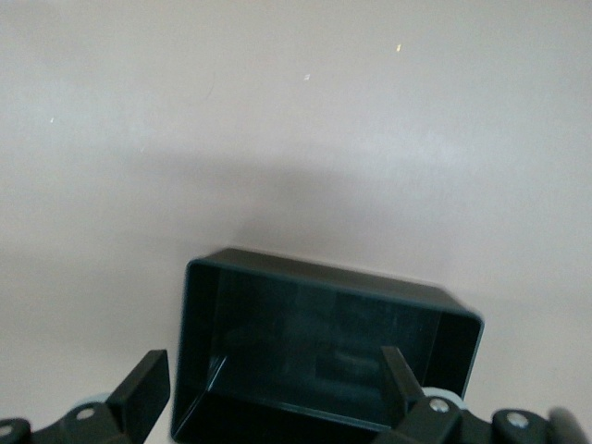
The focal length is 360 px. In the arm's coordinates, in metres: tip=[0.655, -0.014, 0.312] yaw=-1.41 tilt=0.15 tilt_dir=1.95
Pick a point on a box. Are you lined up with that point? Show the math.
Box: at (284, 335)
Going straight down, the gripper lands at: (322, 233)
Error right in the image: about -0.054 m
Error up in the image: about -0.145 m
Image right, in the arm's axes = (cos(yaw), sin(yaw)) = (cos(-1.41), sin(-1.41)) = (0.160, -0.987)
Image up, in the arm's axes = (-sin(yaw), cos(yaw)) = (0.987, 0.160)
Move = error right * image right + error up * image up = -0.054 * (0.160, -0.987) + (-0.145) * (0.987, 0.160) = (-0.152, 0.030) m
New position = tip + move = (0.655, -0.014) + (-0.152, 0.030) = (0.503, 0.016) m
Length of the move = sqrt((-0.152)^2 + 0.030^2) = 0.155 m
Lined up (within 0.02 m)? 0.155 >= 0.02, so no
